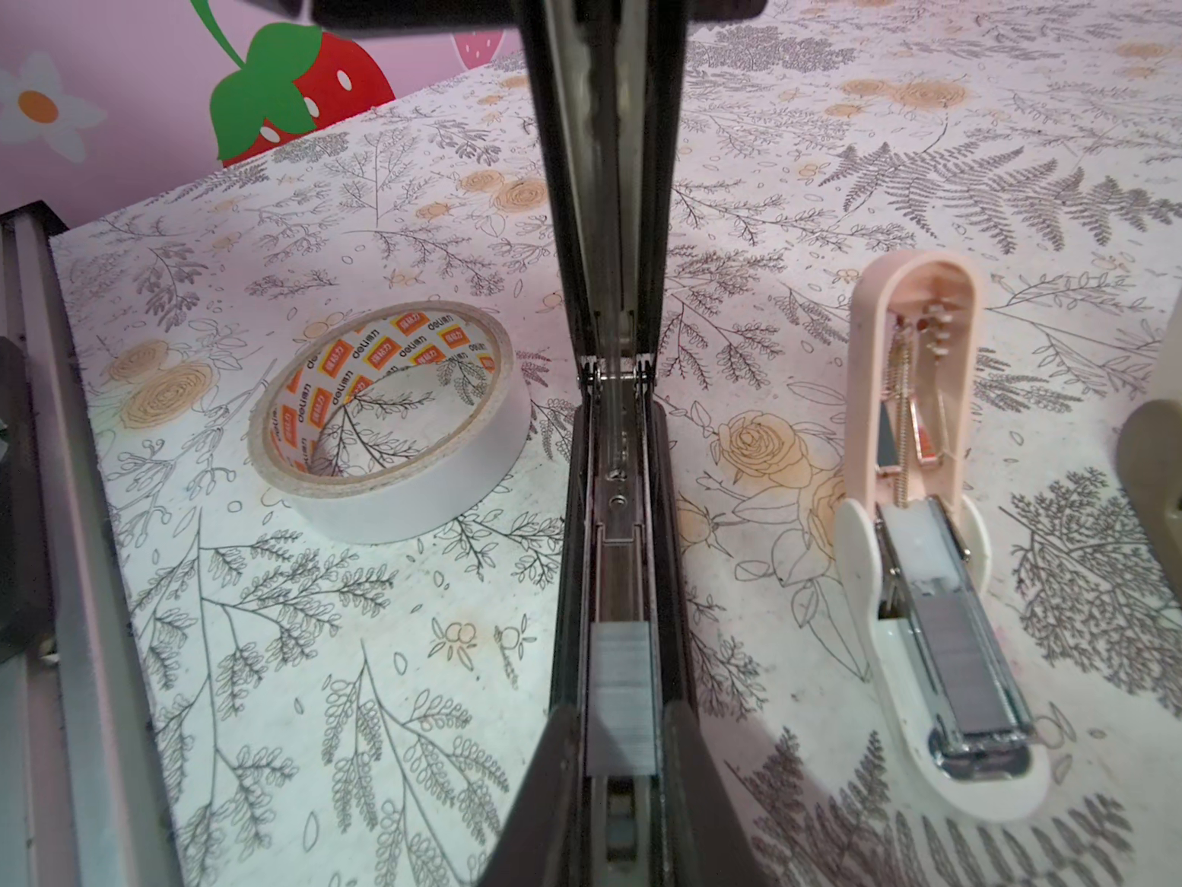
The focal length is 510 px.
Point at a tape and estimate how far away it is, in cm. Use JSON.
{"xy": [391, 423], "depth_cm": 20.1}
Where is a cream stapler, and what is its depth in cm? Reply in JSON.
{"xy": [913, 578], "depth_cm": 12.0}
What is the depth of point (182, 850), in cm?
12.0
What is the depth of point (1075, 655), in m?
0.122
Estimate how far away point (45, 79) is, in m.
0.362
